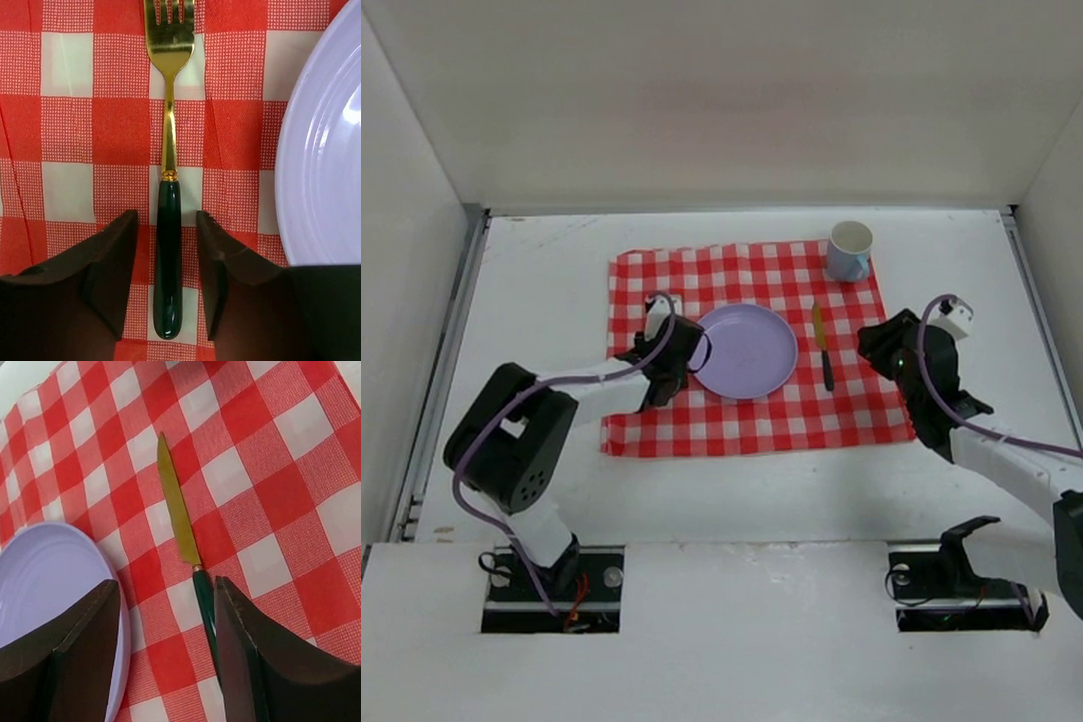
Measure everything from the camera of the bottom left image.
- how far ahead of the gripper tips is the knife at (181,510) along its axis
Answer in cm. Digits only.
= 11.8
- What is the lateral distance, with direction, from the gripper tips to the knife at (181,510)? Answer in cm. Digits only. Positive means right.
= 0.6
